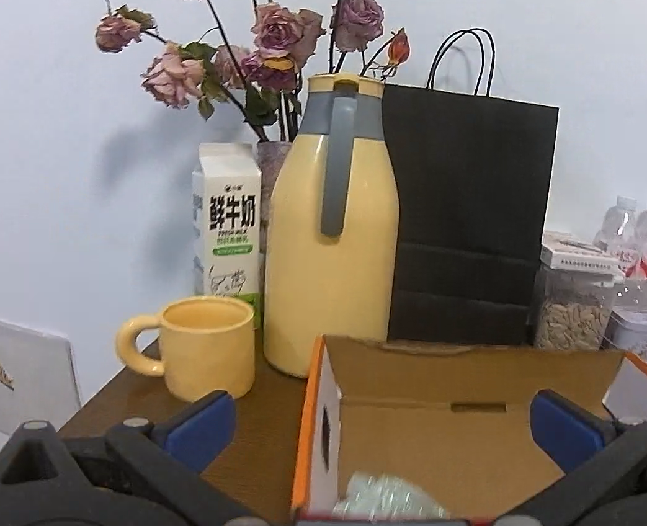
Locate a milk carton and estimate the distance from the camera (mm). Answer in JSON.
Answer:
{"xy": [226, 232], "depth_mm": 544}

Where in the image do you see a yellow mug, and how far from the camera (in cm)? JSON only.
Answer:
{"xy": [204, 347], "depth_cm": 40.0}

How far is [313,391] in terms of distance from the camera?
1.038 feet

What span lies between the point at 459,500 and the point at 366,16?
1.557 ft

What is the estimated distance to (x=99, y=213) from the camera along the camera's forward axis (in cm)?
76.5

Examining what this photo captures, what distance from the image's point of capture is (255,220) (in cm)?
55.9

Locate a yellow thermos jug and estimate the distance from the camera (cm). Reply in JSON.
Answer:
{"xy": [334, 238], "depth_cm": 43.4}

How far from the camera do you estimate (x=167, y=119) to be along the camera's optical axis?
705mm

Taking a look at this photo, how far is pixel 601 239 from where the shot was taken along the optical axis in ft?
2.02

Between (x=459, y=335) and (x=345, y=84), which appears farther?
(x=459, y=335)

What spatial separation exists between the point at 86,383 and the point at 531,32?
104.0 centimetres

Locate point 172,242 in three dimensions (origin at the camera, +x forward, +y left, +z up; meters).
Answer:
(0.752, 0.255, 0.036)

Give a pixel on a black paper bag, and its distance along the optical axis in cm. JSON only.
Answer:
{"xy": [471, 213], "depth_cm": 55.3}

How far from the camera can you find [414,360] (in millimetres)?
417

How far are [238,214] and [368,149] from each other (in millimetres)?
185

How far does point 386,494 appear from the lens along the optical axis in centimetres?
24.3

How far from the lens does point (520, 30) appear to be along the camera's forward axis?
0.58m

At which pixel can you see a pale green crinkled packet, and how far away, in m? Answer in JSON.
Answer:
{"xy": [387, 495], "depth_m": 0.241}

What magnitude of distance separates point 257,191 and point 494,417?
1.207ft

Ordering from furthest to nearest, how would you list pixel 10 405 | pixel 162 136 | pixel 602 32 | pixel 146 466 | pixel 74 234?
pixel 10 405 → pixel 74 234 → pixel 162 136 → pixel 602 32 → pixel 146 466

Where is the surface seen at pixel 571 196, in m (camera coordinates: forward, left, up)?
(0.627, -0.373, 0.105)

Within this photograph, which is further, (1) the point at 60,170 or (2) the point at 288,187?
(1) the point at 60,170
